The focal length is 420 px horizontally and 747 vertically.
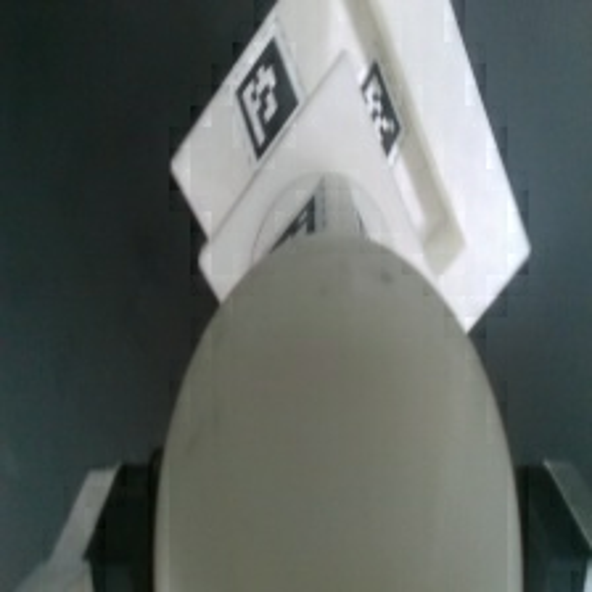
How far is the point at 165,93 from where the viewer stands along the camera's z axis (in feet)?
0.581

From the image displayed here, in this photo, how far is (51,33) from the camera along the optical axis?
0.557ft

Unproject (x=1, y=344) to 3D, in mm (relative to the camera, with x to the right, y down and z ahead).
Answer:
(-142, 14, 198)

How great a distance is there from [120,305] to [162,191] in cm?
3.9

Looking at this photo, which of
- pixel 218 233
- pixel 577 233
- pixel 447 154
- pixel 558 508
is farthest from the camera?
pixel 577 233

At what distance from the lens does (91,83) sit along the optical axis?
6.87 inches

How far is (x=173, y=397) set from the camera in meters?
0.209

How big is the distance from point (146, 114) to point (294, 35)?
0.221 feet

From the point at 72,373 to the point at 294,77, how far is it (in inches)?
5.35

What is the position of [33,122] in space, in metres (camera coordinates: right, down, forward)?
(-0.113, -0.040, 0.177)

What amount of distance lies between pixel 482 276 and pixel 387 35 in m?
0.068

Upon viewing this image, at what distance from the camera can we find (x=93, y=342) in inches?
7.90

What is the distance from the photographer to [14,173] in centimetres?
18.1

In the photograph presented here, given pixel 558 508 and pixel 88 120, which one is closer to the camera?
pixel 558 508

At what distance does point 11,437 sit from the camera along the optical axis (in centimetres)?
20.9

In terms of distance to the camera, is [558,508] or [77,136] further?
[77,136]

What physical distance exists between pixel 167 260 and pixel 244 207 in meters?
0.084

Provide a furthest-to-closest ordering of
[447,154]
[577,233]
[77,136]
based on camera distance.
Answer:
[577,233]
[77,136]
[447,154]

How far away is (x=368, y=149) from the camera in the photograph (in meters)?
0.121

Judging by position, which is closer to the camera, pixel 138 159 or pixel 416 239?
pixel 416 239

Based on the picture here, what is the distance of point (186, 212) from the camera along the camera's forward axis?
7.43 inches

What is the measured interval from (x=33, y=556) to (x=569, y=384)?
0.291 m

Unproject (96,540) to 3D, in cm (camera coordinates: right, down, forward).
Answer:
(-3.9, 2.7, 8.0)
